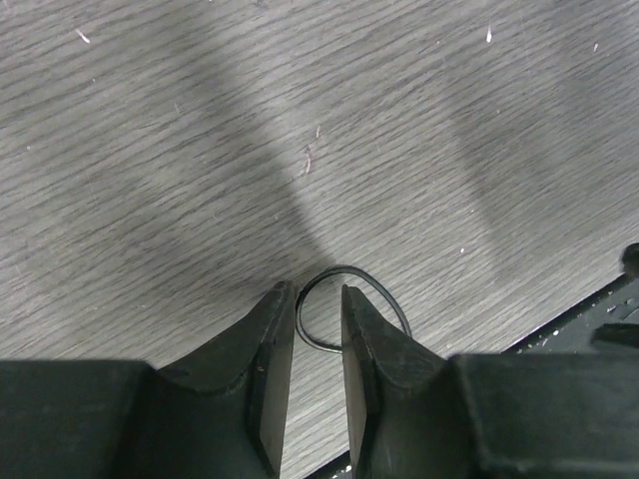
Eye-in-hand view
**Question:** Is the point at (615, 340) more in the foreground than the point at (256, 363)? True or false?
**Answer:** False.

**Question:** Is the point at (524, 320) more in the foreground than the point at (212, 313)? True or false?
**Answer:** False.

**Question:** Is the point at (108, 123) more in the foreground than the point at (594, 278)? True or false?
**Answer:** True.

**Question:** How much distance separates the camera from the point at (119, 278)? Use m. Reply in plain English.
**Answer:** Somewhere near 0.133 m.

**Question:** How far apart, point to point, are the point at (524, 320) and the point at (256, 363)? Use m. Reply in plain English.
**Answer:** About 0.153 m apart.

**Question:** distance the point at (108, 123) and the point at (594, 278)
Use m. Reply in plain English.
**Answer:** It's about 0.209 m.

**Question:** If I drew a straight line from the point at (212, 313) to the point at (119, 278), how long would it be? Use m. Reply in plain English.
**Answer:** Around 0.031 m, point to point.

